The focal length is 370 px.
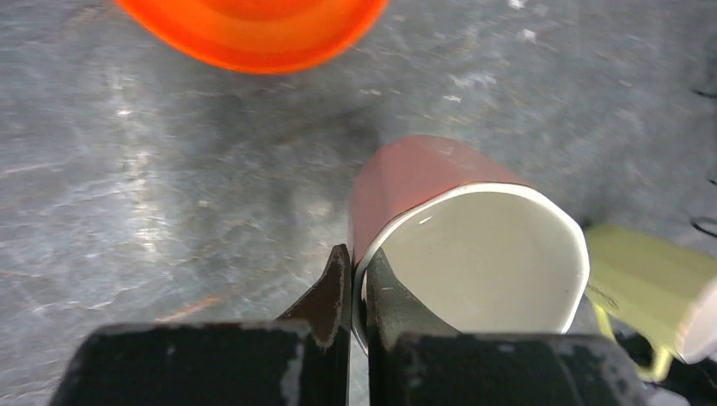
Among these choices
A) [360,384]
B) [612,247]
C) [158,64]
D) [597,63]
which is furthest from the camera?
[612,247]

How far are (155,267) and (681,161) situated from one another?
0.501m

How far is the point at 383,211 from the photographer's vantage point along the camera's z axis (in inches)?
5.02

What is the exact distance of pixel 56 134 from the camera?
0.578 ft

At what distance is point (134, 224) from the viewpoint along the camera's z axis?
0.203m

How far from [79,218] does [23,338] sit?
75 millimetres

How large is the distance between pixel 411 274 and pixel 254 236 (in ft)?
0.347

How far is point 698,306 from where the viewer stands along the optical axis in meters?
0.254

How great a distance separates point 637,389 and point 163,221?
222mm

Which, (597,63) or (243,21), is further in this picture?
(597,63)

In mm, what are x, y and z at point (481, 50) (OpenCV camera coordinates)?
(82, -103, 248)

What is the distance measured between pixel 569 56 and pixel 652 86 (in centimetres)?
11.7

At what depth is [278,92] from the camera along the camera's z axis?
0.682 feet

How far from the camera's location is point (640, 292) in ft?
0.945

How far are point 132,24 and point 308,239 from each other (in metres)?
0.148

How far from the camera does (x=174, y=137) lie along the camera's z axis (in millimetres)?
196

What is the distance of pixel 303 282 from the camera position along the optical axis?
257mm

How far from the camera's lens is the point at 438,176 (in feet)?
0.425

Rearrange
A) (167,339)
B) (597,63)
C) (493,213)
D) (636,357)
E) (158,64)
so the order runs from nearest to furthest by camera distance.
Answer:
(167,339) → (493,213) → (158,64) → (597,63) → (636,357)

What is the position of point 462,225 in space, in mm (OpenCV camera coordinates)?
(49, 11, 175)

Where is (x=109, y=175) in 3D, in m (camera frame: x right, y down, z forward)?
(-0.127, -0.014, 0.190)

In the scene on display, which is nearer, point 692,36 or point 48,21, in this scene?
point 48,21

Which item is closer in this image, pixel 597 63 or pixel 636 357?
pixel 597 63
